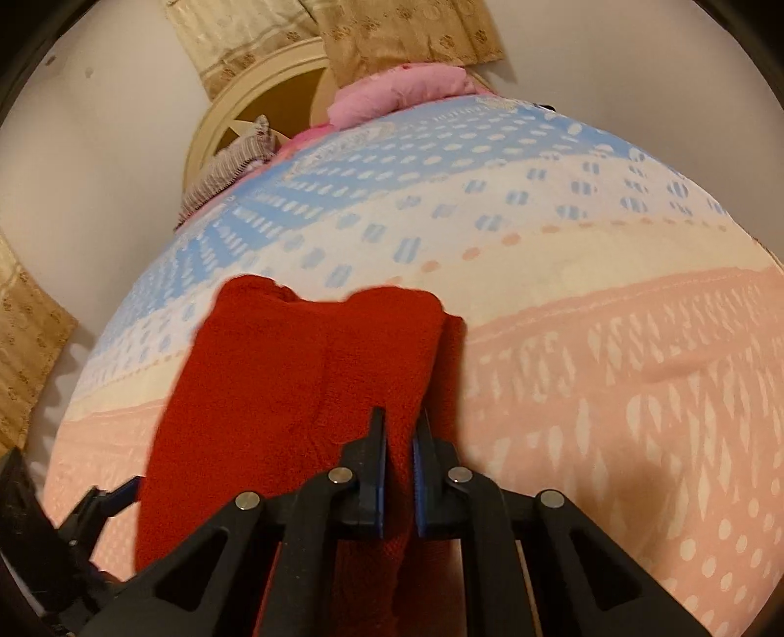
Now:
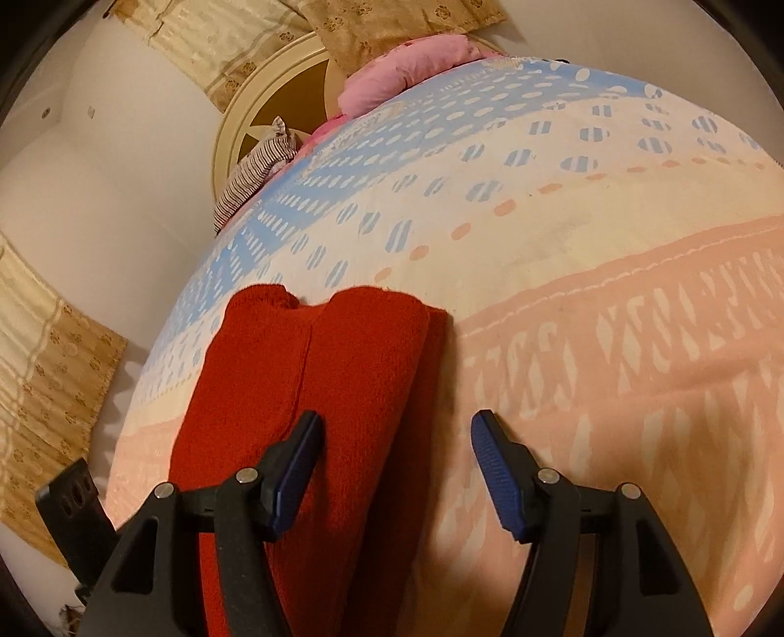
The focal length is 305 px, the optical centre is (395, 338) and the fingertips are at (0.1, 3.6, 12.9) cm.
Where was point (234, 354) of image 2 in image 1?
[231, 341]
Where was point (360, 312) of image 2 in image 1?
[390, 310]
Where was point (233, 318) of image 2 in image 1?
[226, 306]
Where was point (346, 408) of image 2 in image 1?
[387, 400]
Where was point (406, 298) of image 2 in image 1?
[436, 301]
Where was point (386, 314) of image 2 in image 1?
[419, 315]
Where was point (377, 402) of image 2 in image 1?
[415, 393]
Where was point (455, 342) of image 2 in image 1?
[472, 344]
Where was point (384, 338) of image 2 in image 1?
[419, 337]
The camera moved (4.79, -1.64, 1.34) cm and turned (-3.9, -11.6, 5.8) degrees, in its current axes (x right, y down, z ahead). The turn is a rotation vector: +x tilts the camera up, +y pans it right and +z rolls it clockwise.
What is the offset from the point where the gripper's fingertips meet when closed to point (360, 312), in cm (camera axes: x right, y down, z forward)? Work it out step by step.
In image 1: (390, 310)
Lens distortion: small
Corrected for the turn = (390, 310) rotated by (3.9, 11.6, -5.8) degrees = (449, 286)
Disparity in x = 449 − 360 = 89 px
Pixels from centre = 449 − 395 = 54 px
Depth = (focal length × move right − pixels from centre × move ahead) / disparity = (305 × 4.79 − 54 × 1.34) / 89 = (1460.95 − 72.36) / 89 = 1388.59 / 89 = 15.6 cm
Right of the camera = (x − centre x) × depth / focal length = (360 − 395) × 15.6 / 305 = -1.8 cm
Down from the camera = (y − centre y) × depth / focal length = (312 − 338) × 15.6 / 305 = -1.3 cm
Offset = (right, down, depth) − fingertips = (-1.8, -1.3, 15.6) − (0.1, 3.6, 12.9) = (-1.9, -4.9, 2.7) cm
Between the fingers? no
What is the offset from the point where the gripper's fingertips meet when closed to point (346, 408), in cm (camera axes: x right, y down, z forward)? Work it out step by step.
In image 1: (387, 400)
Lens distortion: small
Corrected for the turn = (387, 400) rotated by (3.9, 11.6, -5.8) degrees = (454, 377)
Disparity in x = 454 − 346 = 108 px
Pixels from centre = 454 − 395 = 59 px
Depth = (focal length × move right − pixels from centre × move ahead) / disparity = (305 × 4.79 − 59 × 1.34) / 108 = (1460.95 − 79.06) / 108 = 1381.89 / 108 = 12.8 cm
Right of the camera ≈ -2.1 cm
Down from the camera ≈ 3.1 cm
Offset = (right, down, depth) − fingertips = (-2.1, 3.1, 12.8) − (0.1, 3.6, 12.9) = (-2.2, -0.5, -0.1) cm
Between the fingers? maybe
